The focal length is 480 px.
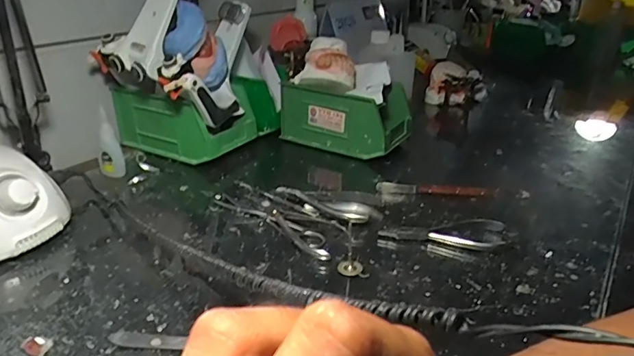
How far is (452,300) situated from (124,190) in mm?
398

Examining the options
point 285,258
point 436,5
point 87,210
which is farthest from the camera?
point 436,5

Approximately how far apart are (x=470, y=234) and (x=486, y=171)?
6.54 inches

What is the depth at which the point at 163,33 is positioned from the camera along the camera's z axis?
55.6 cm

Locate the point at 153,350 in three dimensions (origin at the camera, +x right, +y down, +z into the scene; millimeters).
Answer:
(-116, 122, 340)

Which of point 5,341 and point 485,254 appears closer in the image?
point 5,341

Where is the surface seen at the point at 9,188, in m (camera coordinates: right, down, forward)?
(-0.269, 0.009, 0.419)

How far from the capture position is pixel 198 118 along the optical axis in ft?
1.947

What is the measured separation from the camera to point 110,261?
43.7 centimetres

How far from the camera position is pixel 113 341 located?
1.135 feet

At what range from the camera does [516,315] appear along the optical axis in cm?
38.0

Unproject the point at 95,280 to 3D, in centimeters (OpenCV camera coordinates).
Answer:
(-19.0, 8.8, 41.2)

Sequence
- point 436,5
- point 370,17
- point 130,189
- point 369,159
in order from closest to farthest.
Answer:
point 130,189, point 369,159, point 370,17, point 436,5

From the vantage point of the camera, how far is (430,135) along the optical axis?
0.902 metres

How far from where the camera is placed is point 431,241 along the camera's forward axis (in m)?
0.472

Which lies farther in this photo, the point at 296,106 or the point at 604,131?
the point at 604,131

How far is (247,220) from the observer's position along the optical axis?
0.505 meters

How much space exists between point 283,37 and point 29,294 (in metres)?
0.581

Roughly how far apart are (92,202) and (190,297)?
8.65 inches

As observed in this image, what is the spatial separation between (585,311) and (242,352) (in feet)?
1.187

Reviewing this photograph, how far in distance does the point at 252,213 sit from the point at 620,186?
442mm

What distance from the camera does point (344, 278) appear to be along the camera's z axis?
1.383 feet

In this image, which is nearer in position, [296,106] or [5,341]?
[5,341]
